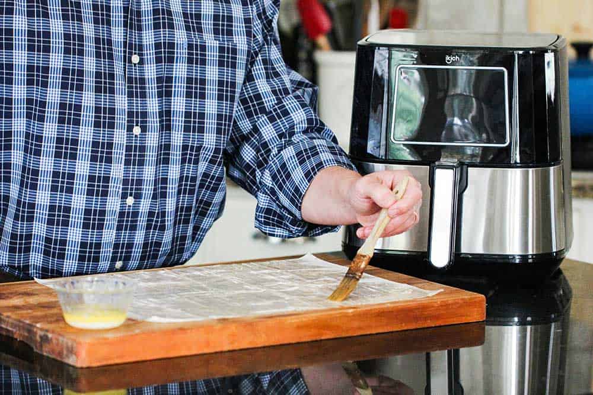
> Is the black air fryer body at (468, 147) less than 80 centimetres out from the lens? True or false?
false
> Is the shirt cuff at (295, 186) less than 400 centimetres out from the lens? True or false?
true
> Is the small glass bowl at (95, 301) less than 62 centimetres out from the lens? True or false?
false
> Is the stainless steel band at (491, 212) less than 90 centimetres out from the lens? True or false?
false
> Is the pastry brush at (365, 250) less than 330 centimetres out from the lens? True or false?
true
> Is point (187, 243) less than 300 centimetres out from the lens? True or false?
true
